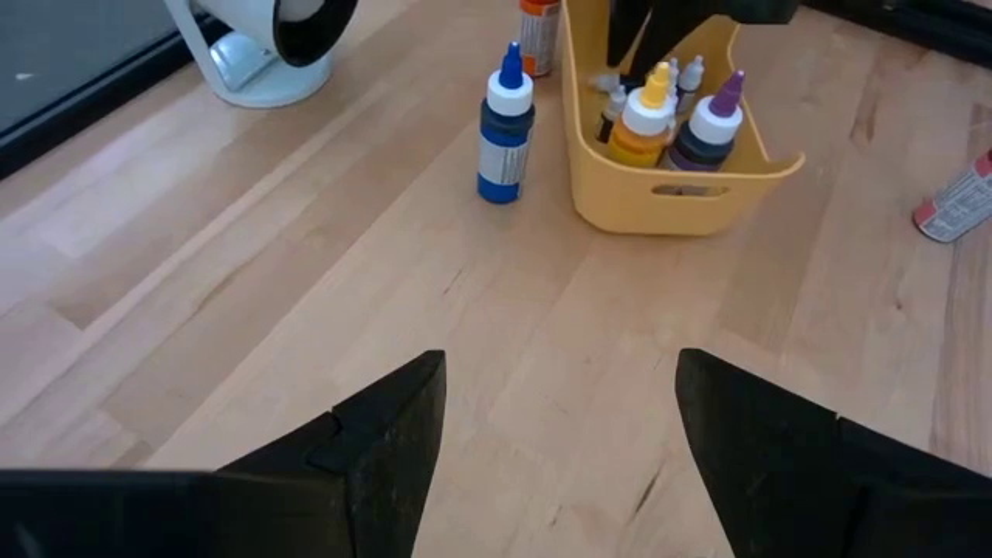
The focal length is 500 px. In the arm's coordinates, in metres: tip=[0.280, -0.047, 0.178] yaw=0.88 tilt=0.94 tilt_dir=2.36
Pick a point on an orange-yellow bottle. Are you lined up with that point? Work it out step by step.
Orange-yellow bottle: at (642, 129)
Going straight down, the gripper lands at: (474, 513)
Offset right in the image ≈ 0.091 m
Offset up in the image ≈ 0.209 m
Image right, in the arm's axes = (cos(yaw), sin(yaw)) = (cos(0.88), sin(0.88)) = (0.637, 0.771)
Image up, in the arm's axes = (-sin(yaw), cos(yaw)) = (-0.771, 0.637)
Move = offset right × image right + offset up × image up = 0.091 × (0.637, 0.771) + 0.209 × (-0.771, 0.637) = (-0.103, 0.203) m
Goal = tip + move = (0.280, -0.047) + (-0.103, 0.203) = (0.177, 0.156) m
Distance to move = √((-0.103)² + 0.203²) = 0.228 m
Lined up (within 0.02 m)? 0.228 ≥ 0.02, so no
